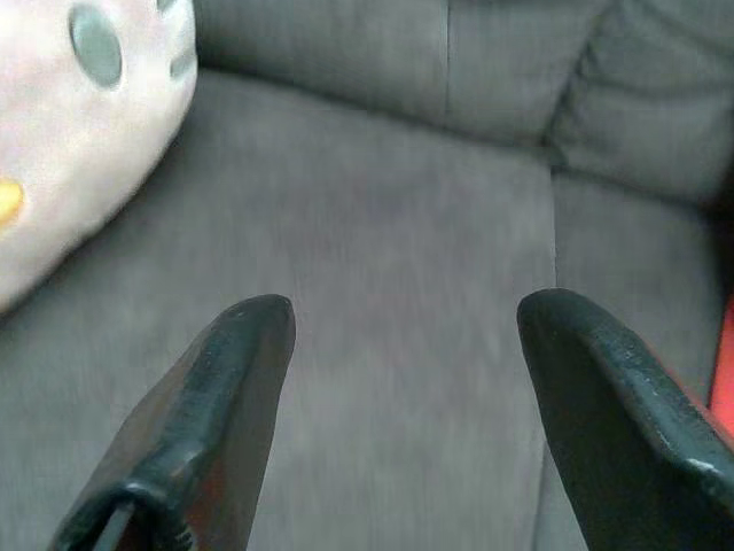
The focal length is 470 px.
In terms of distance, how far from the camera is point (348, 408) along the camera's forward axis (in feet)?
0.934

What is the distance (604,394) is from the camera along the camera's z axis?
2.60 inches

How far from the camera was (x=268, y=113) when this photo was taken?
0.429 meters

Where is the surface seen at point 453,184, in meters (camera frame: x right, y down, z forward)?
(0.079, -0.072, 0.417)

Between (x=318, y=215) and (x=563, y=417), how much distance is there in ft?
0.978

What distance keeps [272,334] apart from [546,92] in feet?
1.550

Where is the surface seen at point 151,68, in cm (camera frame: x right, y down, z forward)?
(-15.2, -13.9, 32.8)

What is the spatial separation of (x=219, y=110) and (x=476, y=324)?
293mm

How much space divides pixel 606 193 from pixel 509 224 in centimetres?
13.7

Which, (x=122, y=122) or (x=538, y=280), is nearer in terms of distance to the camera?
(x=122, y=122)

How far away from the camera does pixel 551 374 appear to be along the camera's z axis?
0.085 metres

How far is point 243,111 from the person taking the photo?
0.423 metres

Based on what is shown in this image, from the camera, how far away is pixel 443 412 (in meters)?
0.297

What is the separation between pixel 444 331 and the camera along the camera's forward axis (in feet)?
1.069

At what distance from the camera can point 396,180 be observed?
0.402 m

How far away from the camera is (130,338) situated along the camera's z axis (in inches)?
11.23

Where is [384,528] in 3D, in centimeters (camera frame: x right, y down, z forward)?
(1.1, 15.2, 26.3)

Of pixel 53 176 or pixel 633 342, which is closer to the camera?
pixel 633 342

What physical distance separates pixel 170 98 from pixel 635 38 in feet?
1.353

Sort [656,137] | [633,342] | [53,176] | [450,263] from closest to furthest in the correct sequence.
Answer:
[633,342] → [53,176] → [450,263] → [656,137]

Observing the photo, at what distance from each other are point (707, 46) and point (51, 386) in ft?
1.875

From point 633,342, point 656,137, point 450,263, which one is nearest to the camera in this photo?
point 633,342

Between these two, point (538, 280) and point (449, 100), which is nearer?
point (538, 280)
